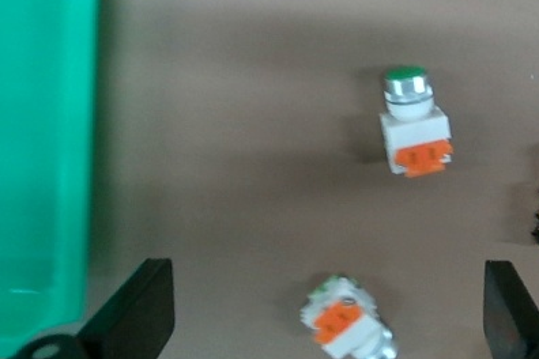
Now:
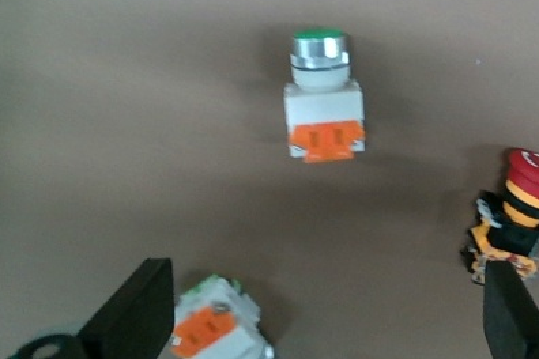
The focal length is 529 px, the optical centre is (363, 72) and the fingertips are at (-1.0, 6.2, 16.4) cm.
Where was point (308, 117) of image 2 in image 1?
[406, 142]
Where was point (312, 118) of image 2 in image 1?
[409, 142]
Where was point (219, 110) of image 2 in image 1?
[328, 141]
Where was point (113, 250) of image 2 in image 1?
[252, 263]
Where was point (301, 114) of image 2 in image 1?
[400, 140]
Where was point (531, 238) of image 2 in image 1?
out of view
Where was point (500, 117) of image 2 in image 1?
out of view
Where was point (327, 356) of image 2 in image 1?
[432, 332]
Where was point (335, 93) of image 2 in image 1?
[426, 119]
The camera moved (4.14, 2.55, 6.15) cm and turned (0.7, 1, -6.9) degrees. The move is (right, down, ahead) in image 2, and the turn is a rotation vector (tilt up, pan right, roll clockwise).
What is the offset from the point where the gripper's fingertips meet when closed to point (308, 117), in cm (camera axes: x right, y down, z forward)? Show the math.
Same point in image 1: (406, 142)
Lens distortion: small
With the camera's turn undone = (406, 142) rotated by (-0.7, -1, 6.9) degrees = (388, 153)
Parallax in x = 388 - 308 = 80 px
Pixels from centre = 388 - 363 = 25 px
Depth = (focal length · move right - pixels from centre · move ahead) / parallax = (529 · 4.14 - 25 · 6.15) / 80 = (2190.06 - 153.75) / 80 = 2036.31 / 80 = 25.5 cm
Right of the camera = (x - centre x) · depth / focal length = (308 - 363) · 25.5 / 529 = -2.7 cm
Down from the camera = (y - centre y) · depth / focal length = (117 - 72) · 25.5 / 529 = 2.2 cm
Offset = (right, down, depth) - fingertips = (-2.7, 2.2, 25.5) - (-1.0, 6.2, 16.4) = (-1.7, -4.0, 9.1) cm
If I closed now, would that point be between the fingertips? no
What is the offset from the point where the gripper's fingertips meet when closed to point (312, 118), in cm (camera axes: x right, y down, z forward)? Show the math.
Same point in image 1: (409, 142)
Lens distortion: small
With the camera's turn undone = (409, 142) rotated by (-0.7, -1, 6.9) degrees = (391, 153)
Parallax in x = 391 - 312 = 79 px
Pixels from centre = 391 - 363 = 28 px
Depth = (focal length · move right - pixels from centre · move ahead) / parallax = (529 · 4.14 - 28 · 6.15) / 79 = (2190.06 - 172.2) / 79 = 2017.86 / 79 = 25.5 cm
Right of the camera = (x - centre x) · depth / focal length = (312 - 363) · 25.5 / 529 = -2.5 cm
Down from the camera = (y - centre y) · depth / focal length = (118 - 72) · 25.5 / 529 = 2.2 cm
Offset = (right, down, depth) - fingertips = (-2.5, 2.2, 25.5) - (-1.0, 6.2, 16.4) = (-1.5, -4.0, 9.1) cm
If I closed now, would that point be between the fingertips? no
